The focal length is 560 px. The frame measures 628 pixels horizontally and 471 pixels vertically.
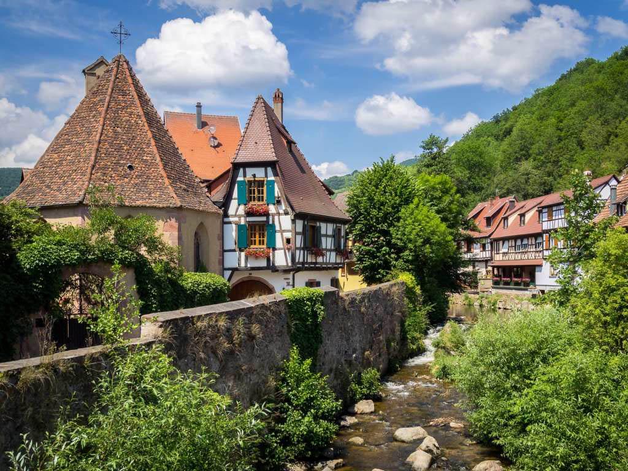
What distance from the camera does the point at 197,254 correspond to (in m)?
23.3

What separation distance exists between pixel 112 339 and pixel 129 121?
1471 cm

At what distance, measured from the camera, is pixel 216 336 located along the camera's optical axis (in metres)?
10.9

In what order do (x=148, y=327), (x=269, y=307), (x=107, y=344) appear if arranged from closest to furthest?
(x=107, y=344) → (x=148, y=327) → (x=269, y=307)

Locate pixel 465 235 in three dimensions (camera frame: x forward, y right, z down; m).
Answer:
(40.00, 10.83, 0.02)

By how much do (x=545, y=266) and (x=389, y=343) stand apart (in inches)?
1228

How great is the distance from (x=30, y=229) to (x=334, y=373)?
947 cm

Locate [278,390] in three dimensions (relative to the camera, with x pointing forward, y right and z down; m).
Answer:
(13.15, -0.84, 3.65)

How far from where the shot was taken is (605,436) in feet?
34.6

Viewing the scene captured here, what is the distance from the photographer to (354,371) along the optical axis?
61.2ft

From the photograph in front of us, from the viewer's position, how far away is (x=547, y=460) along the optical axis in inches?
426

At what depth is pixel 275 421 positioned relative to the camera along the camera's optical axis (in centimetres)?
1266

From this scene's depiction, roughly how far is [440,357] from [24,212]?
16.0m

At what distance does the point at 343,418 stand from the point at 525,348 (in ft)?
19.2

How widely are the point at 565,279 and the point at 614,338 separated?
433 centimetres

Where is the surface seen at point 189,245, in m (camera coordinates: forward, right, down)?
(21.41, -4.76, 0.39)

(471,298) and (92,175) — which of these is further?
(471,298)

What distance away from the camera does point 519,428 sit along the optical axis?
40.9 ft

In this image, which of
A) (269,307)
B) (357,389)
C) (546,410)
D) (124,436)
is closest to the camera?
(124,436)

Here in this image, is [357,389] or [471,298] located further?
[471,298]

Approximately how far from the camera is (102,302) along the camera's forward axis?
14.8 m

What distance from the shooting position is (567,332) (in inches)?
534

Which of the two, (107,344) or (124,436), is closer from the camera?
(124,436)
